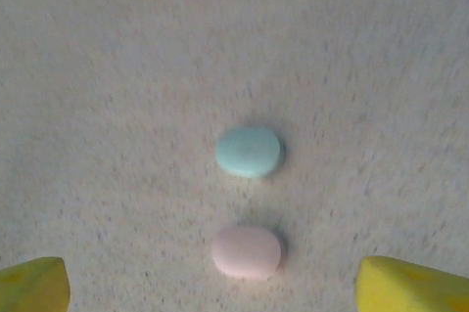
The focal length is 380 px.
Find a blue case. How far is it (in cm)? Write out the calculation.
Position in the image: (249, 152)
Edge pixels: (215, 152), (284, 152)
Size in the image = 284 - 215 = 69 px
Real size ≈ 6.0 cm
Depth = focal length * real size / size in the image = 380 * 6.0 / 69 = 33.0 cm
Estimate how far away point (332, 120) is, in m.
0.326
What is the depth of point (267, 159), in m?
0.316
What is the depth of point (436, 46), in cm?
30.4
